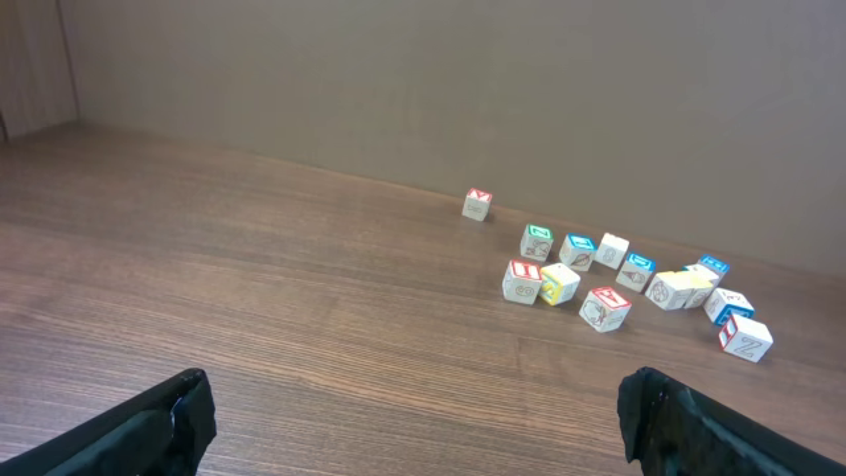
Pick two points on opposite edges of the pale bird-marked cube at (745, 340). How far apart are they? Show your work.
Physical size: about 3.6 cm
Opposite edges: (740, 356), (752, 320)
Size in pixels = sqrt((752 - 740)^2 + (356 - 320)^2) = 38 px
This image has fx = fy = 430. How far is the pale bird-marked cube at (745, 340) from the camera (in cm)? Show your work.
Distance from the camera = focal length * physical size / size in pixels = 430 * 3.6 / 38 = 40.7 cm
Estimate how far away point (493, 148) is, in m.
0.60
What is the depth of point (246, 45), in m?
0.56
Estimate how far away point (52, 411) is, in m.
0.25
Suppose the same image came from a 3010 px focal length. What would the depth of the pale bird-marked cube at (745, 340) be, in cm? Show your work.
Distance from the camera = focal length * physical size / size in pixels = 3010 * 3.6 / 38 = 285.2 cm
